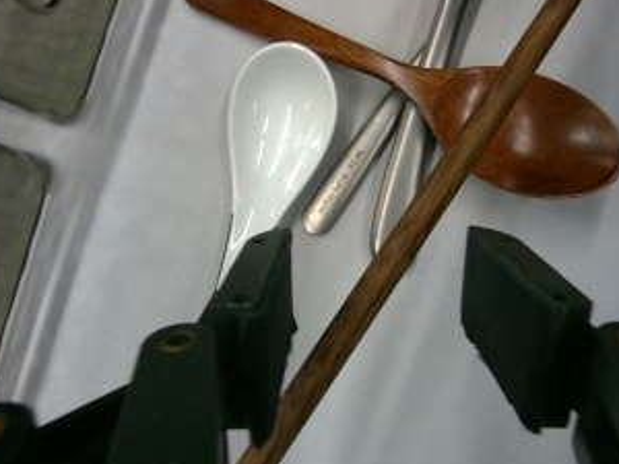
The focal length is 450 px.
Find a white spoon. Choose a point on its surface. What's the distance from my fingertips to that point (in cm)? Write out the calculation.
Where the fingertips would meet: pixel (380, 261), depth ≈ 11.4 cm
White spoon: pixel (283, 97), depth ≈ 17.3 cm
Ahead = object depth − fingertip depth = 17.3 − 11.4 = 5.9 cm
Right of the fingertips ≈ -3.2 cm
Down from the fingertips ≈ -5.9 cm
Straight-line distance = √(ahead² + right² + down²) = √(5.9² + (-3.2)² + (-5.9)²) = 8.9 cm
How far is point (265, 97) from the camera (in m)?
0.173
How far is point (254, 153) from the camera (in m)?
0.174
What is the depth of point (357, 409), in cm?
17.7
